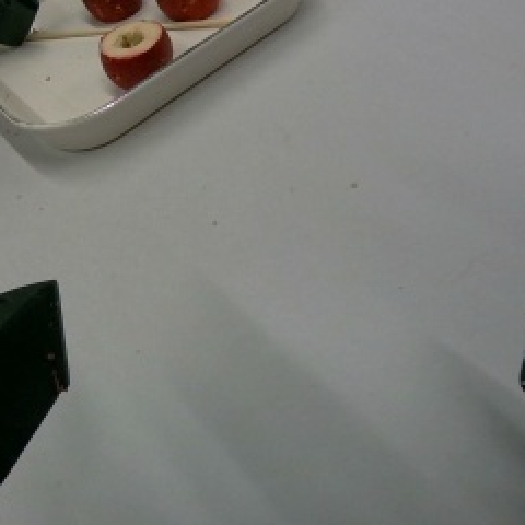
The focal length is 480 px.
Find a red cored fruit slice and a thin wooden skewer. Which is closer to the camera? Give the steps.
Red cored fruit slice: at (138, 42), depth ≈ 19.7 cm
Thin wooden skewer: at (38, 36), depth ≈ 24.4 cm
Comparison: 19.7 < 24.4
Closer to the camera: red cored fruit slice
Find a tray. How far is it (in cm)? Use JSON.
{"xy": [42, 82], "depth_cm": 21.8}
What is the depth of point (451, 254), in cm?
13.3
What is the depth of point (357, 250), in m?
0.140
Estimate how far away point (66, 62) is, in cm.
22.4
